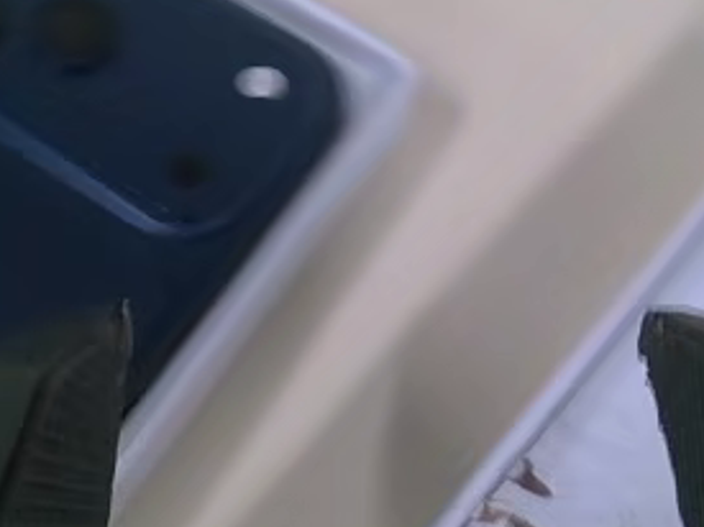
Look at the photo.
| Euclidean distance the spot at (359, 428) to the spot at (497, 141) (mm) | 61 |
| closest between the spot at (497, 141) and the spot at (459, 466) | spot at (459, 466) |
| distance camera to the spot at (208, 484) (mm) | 162 |
